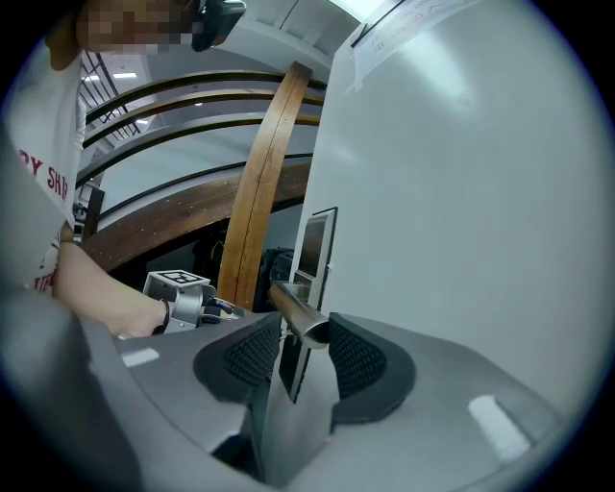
Q: How far into the scene is the spot at column 432, row 320, counting from the camera? No need to be exact.
A: 8 cm
Q: Let me know the depth of the spot at column 289, row 236. No need to be exact.
A: 204 cm
Q: Work out how far the spot at column 430, row 152 is from the camera's viewpoint. No need to be exact.
A: 9 cm
Q: Compute the depth of the spot at column 280, row 119 in camera coordinates. No need to be exact.
A: 60 cm
